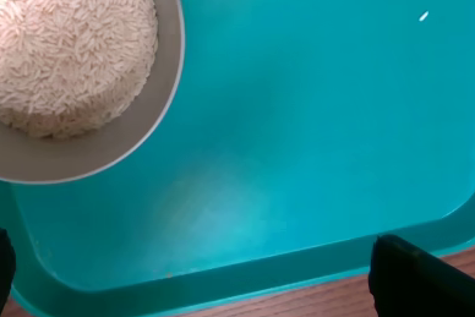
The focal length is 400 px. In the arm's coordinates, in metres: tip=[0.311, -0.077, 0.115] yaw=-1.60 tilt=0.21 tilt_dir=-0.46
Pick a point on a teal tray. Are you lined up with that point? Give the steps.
Teal tray: at (343, 136)
Where the gripper would land: (171, 113)
Error right in the picture ≈ 0.096 m
Error up in the picture ≈ -0.014 m
Picture right, in the arm's axes = (cos(yaw), sin(yaw)) = (cos(-1.60), sin(-1.60)) = (-0.029, -1.000)
Picture up, in the arm's axes = (-sin(yaw), cos(yaw)) = (1.000, -0.029)
Move = error right * picture right + error up * picture up = 0.096 * (-0.029, -1.000) + (-0.014) * (1.000, -0.029) = (-0.017, -0.096) m
Target = tip + move = (0.311, -0.077) + (-0.017, -0.096) = (0.294, -0.173) m
Length of the move = sqrt((-0.017)^2 + (-0.096)^2) = 0.097 m
Lined up (within 0.02 m)? 0.097 >= 0.02, so no
